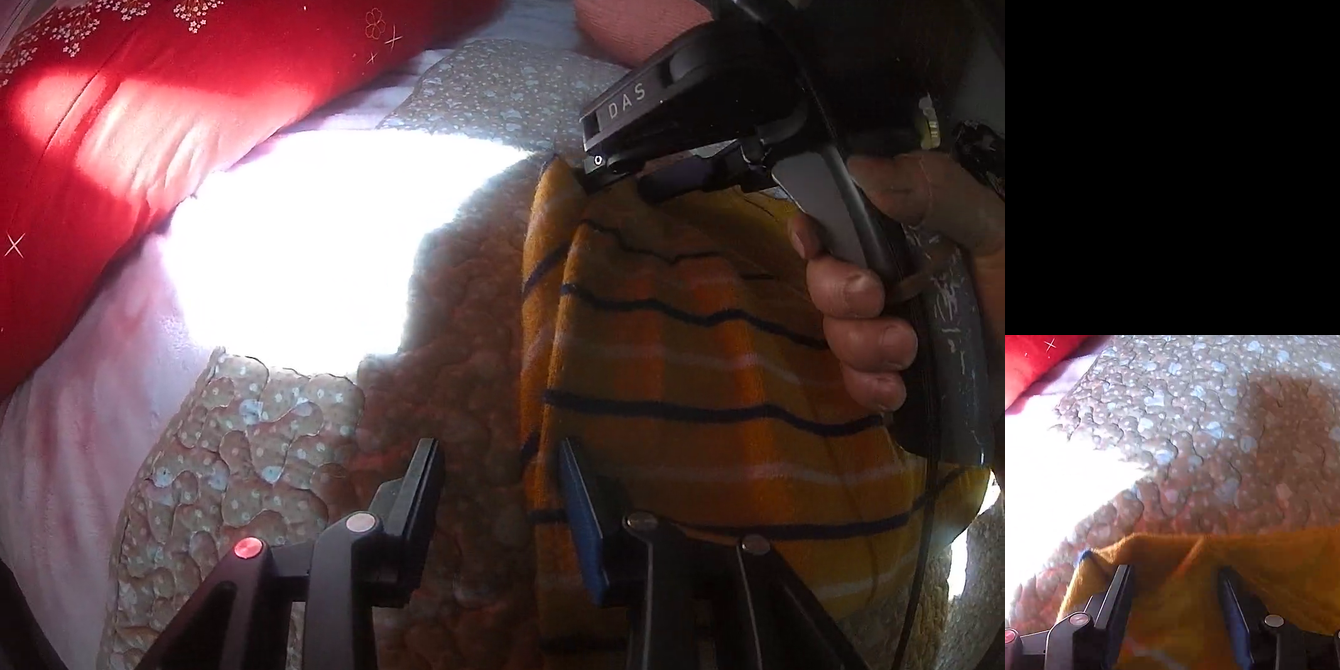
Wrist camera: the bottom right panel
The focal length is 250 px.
**Question:** How much farther off is the surface at [1033, 368] than the surface at [1192, 588]?
a. 19 centimeters b. 43 centimeters c. 12 centimeters d. 29 centimeters
**Answer:** c. 12 centimeters

**Question:** How much farther off is the surface at [1278, 471] than the surface at [1053, 665]?
a. 9 centimeters b. 5 centimeters
**Answer:** a. 9 centimeters

**Question:** How much farther off is the surface at [1174, 516] than the surface at [1335, 584]?
a. 17 centimeters b. 34 centimeters c. 4 centimeters d. 8 centimeters
**Answer:** c. 4 centimeters

**Question:** I'd like the distance from the camera to the surface at [1278, 517].
a. 13 centimeters b. 8 centimeters
**Answer:** a. 13 centimeters

**Question:** If I drew a straight line from the surface at [1278, 471] to the surface at [1174, 516], how long would it be?
a. 11 centimeters b. 6 centimeters
**Answer:** b. 6 centimeters

